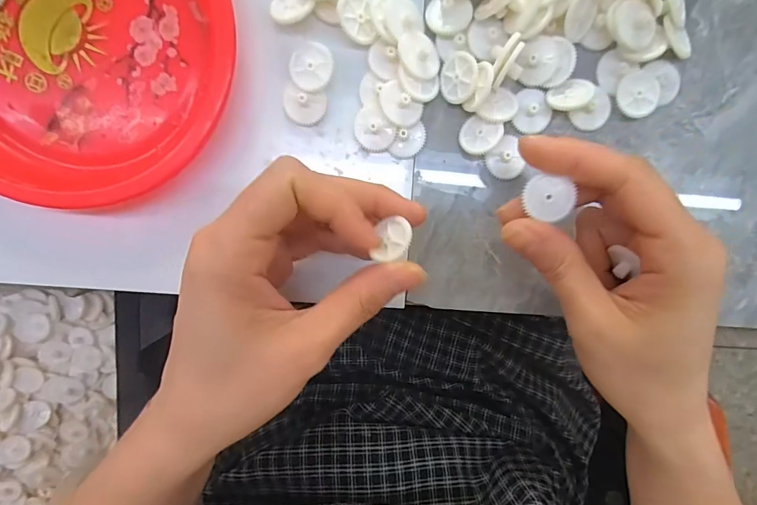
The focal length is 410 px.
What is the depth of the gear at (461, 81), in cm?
20.0
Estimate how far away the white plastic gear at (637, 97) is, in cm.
20.9
